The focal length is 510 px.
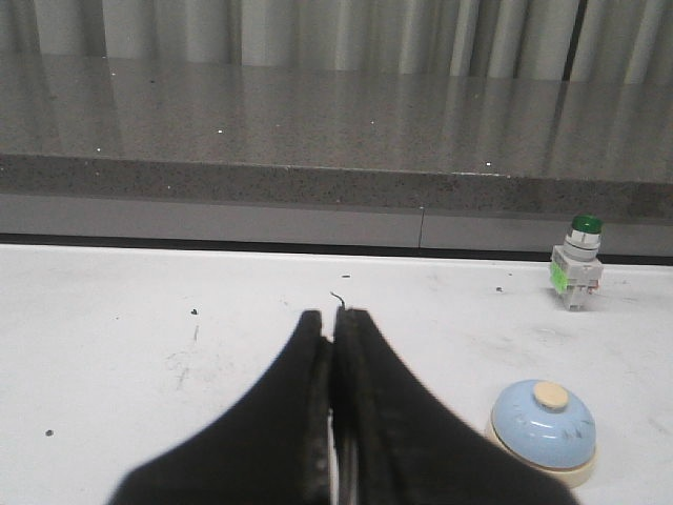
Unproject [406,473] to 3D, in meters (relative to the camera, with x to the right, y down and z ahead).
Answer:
(0.008, 0.029, 0.061)

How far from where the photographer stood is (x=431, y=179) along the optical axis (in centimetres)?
50.4

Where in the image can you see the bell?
(544, 429)

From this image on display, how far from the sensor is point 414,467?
0.063m

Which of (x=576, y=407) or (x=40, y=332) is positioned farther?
(x=40, y=332)

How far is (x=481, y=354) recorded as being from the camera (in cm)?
40.4

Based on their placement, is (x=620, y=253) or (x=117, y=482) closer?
(x=117, y=482)

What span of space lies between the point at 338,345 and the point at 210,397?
0.872ft

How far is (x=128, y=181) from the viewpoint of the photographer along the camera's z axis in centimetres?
50.3

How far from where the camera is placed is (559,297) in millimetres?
486

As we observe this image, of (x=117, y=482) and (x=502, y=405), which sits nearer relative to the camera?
(x=117, y=482)

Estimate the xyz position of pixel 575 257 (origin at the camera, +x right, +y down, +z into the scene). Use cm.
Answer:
(20.4, 2.4, 44.5)

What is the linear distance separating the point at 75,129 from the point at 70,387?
0.332 m

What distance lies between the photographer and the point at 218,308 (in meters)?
0.442

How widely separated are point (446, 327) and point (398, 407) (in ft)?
1.211

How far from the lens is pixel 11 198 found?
0.511 m

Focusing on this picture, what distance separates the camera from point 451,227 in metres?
0.534

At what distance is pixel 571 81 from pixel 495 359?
87.3cm
